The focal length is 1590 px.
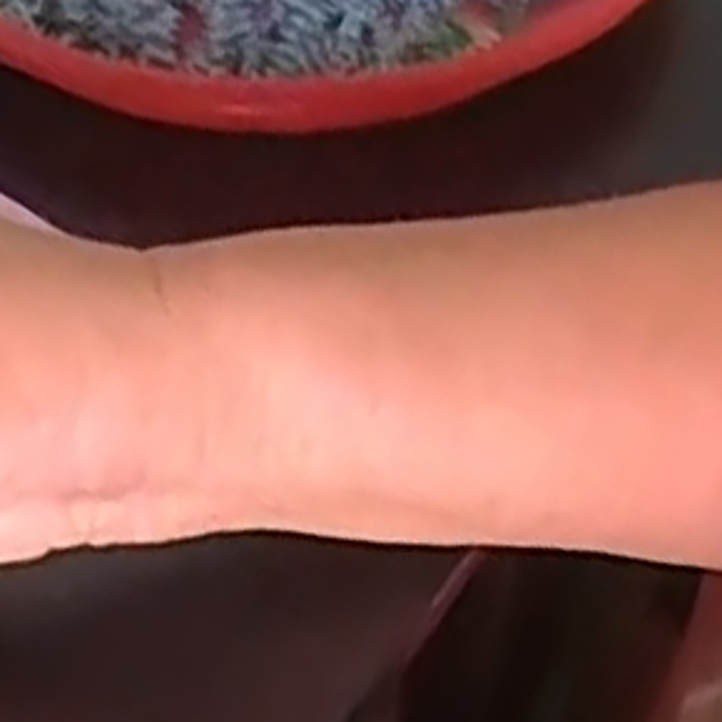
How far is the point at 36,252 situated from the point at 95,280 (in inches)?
0.41

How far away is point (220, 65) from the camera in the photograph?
40.9cm

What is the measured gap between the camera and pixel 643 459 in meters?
0.292

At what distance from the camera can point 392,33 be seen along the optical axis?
1.386 feet

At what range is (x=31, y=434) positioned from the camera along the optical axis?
0.804 ft

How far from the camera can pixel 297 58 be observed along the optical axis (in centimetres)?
41.0

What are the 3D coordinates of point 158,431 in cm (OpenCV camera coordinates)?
(-3.3, 1.1, 25.5)

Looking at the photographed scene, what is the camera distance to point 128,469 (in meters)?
0.258

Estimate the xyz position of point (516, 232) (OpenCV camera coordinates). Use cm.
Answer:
(2.9, -2.4, 29.8)

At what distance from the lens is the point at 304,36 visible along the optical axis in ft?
1.363

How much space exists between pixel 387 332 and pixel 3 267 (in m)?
0.068

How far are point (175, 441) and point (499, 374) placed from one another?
0.195 feet

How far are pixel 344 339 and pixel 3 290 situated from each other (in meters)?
0.060

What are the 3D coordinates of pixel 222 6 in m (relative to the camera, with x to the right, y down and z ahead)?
(-0.037, -0.095, 0.422)

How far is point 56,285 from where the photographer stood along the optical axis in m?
0.249

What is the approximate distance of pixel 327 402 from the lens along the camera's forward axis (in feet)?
0.885
